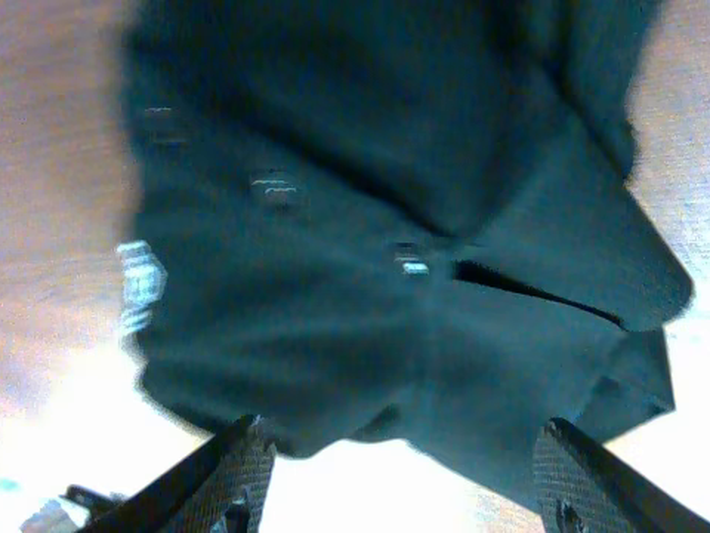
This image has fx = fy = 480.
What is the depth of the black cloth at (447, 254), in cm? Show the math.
Real size ≈ 23.0 cm
Opposite edges: (156, 254), (672, 254)
Size in the image = 672 − 156 = 516 px
Distance from the camera = focal length × real size / size in the image = 480 × 23.0 / 516 = 21.4 cm
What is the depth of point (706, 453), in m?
0.20
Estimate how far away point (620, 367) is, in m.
0.19
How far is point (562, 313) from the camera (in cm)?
18.3
